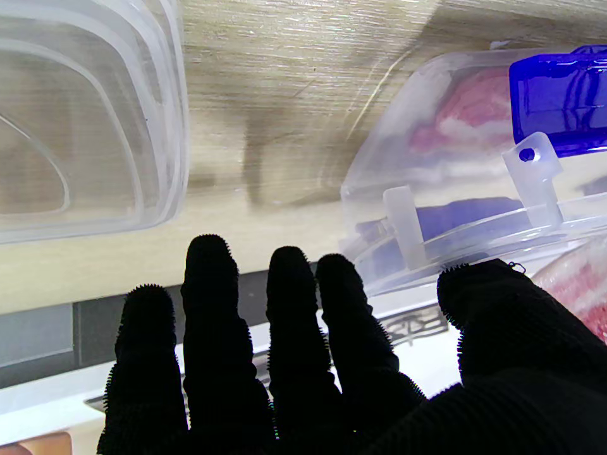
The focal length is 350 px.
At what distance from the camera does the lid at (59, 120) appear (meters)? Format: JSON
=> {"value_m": 0.11}
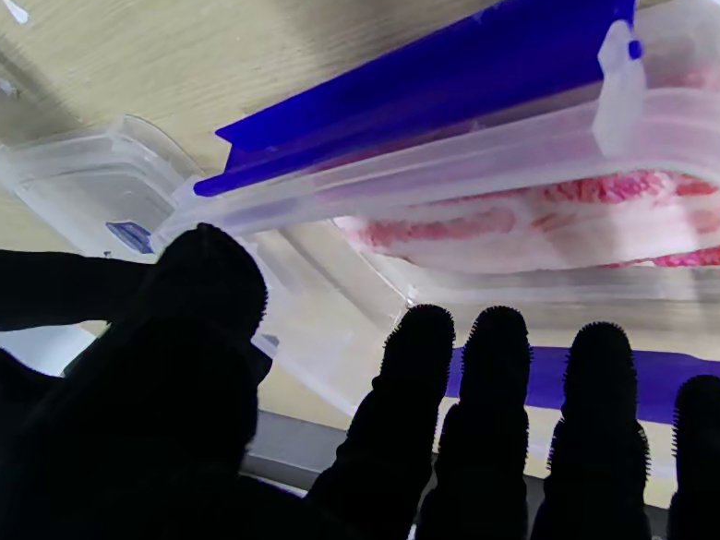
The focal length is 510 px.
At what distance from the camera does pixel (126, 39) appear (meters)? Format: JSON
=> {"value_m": 0.21}
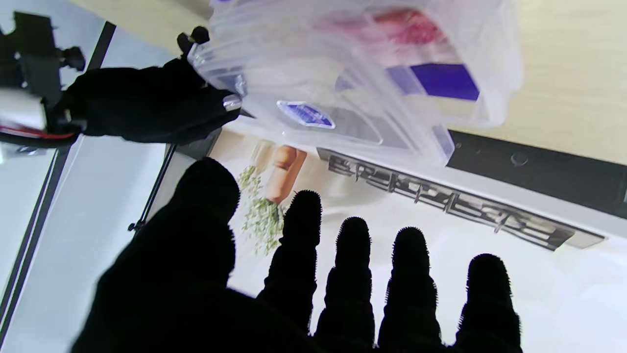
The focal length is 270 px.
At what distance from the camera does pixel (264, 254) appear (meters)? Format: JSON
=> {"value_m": 0.58}
